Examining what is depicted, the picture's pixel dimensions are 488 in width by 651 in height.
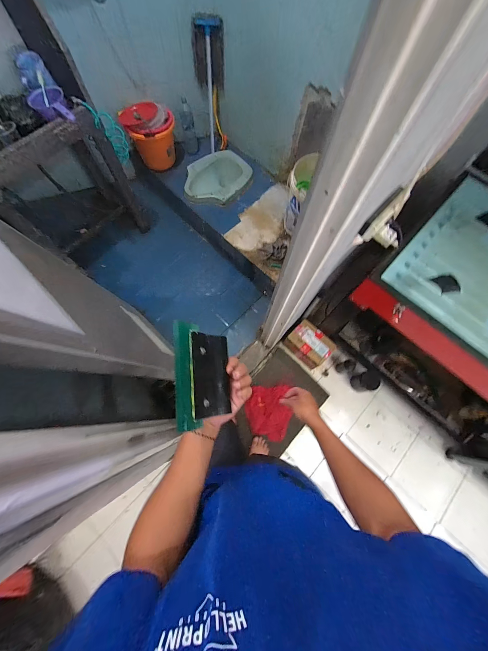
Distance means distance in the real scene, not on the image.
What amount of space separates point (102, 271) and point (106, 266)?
0.05m

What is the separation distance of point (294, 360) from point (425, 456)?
3.104ft

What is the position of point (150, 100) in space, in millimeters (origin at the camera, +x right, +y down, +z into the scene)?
(-599, -1446, 1576)

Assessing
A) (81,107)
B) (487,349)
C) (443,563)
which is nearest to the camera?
(443,563)

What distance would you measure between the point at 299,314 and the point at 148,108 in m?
1.66

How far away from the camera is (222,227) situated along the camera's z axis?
1.68 m

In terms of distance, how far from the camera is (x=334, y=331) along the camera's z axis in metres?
1.48

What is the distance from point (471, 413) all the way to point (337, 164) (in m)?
1.72

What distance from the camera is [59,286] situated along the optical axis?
90.3 cm

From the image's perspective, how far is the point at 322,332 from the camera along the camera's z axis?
1473mm

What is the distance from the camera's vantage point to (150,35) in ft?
4.44

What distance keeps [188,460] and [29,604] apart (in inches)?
57.69

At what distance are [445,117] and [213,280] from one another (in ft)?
4.60

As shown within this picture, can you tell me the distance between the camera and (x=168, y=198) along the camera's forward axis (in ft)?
6.10

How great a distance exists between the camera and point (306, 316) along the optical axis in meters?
1.46

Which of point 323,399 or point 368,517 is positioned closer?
point 368,517

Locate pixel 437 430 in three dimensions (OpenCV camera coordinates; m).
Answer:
(1.137, 0.613, 1.438)

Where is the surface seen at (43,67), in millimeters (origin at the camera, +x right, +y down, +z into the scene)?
(-880, -1132, 1075)

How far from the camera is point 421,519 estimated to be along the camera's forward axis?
52.00 inches

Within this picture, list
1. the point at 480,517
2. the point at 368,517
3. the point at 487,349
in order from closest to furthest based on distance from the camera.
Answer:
the point at 368,517
the point at 487,349
the point at 480,517

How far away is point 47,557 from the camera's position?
3.906 ft

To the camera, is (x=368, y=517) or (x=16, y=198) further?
(x=16, y=198)

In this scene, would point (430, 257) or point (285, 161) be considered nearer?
point (430, 257)
